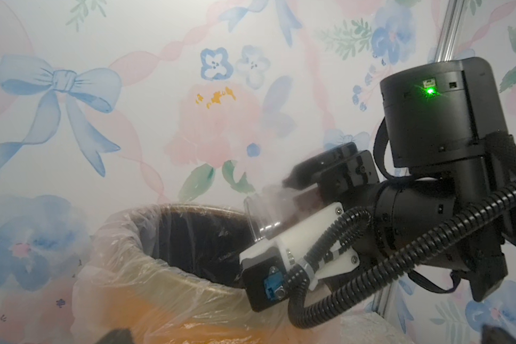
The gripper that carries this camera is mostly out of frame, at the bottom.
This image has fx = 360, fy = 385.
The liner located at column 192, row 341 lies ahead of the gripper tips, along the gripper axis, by 0.111 metres.
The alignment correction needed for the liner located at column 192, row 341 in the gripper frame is 0.085 metres left and 0.155 metres down.
